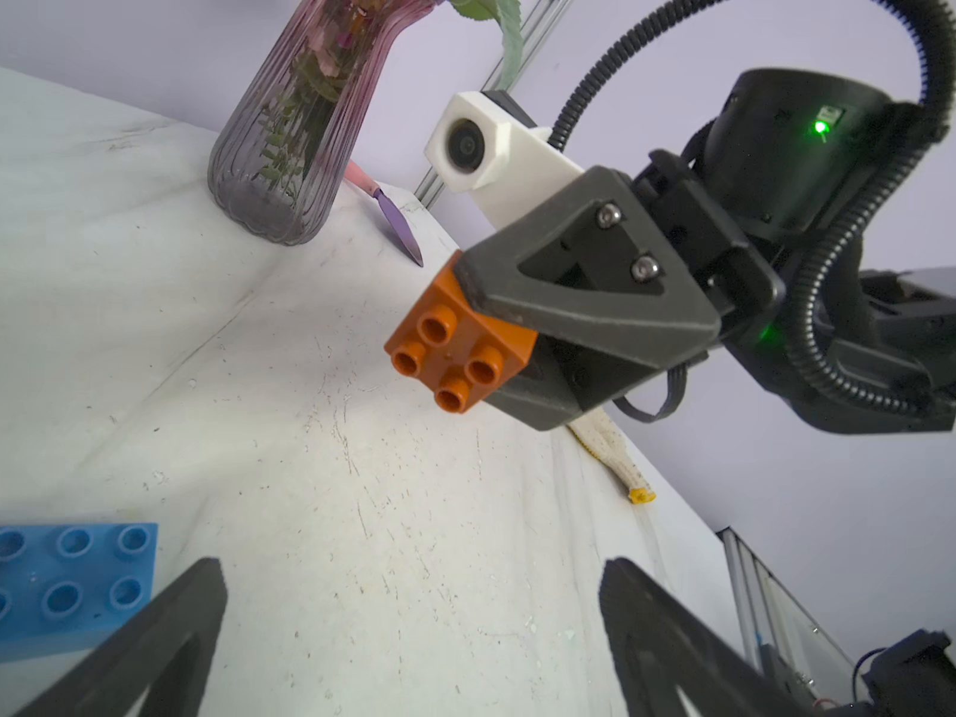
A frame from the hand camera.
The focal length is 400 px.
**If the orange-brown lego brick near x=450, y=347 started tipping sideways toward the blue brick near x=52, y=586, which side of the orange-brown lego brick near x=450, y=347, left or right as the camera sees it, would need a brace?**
Left

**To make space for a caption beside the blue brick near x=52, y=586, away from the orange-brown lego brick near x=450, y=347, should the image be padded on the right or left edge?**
Left

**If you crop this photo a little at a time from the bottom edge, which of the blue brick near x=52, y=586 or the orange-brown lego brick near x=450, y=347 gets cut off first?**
The blue brick

